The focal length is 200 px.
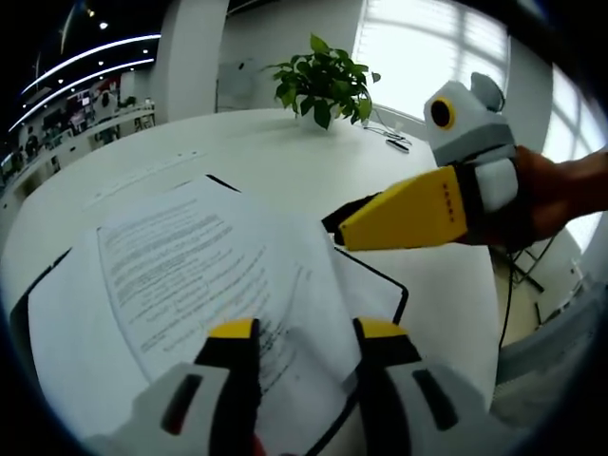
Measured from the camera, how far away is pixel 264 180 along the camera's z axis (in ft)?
0.972

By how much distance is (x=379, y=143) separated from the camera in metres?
0.690

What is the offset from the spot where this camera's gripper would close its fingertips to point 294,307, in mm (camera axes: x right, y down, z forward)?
(-12, -3, 17)

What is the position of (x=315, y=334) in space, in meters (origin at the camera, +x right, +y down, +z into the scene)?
(0.006, 0.070, 0.118)

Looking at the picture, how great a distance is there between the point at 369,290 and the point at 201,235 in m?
0.159

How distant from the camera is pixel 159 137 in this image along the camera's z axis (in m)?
0.473

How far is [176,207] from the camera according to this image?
201 millimetres

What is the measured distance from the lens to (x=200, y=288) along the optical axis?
0.431 feet

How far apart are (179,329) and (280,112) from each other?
3.785 feet

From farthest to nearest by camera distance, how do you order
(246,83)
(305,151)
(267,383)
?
(246,83) > (305,151) > (267,383)

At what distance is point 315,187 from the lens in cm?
30.3

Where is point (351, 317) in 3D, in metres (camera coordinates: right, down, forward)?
(0.032, 0.063, 0.128)

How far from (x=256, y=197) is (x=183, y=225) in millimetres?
105

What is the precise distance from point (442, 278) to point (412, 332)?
9.1cm

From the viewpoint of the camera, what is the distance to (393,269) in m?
0.192

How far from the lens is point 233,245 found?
0.172 meters

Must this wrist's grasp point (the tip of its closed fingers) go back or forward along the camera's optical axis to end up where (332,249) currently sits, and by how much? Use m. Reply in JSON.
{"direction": "forward", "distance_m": 0.070}

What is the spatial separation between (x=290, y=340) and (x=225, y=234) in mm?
116

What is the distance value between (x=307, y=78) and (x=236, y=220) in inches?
23.25

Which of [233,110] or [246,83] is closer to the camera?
[246,83]

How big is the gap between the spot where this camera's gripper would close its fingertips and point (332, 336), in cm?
1.8

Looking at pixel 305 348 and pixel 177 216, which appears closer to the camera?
pixel 305 348

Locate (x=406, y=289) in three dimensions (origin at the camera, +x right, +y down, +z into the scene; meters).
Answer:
(0.097, 0.059, 0.171)

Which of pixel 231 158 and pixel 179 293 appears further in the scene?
pixel 231 158

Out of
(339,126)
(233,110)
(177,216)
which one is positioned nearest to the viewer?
(177,216)

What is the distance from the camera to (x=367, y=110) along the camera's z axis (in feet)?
2.102

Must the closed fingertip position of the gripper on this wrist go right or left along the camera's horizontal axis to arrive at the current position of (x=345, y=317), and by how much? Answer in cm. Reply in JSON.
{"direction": "right", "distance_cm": 2.3}
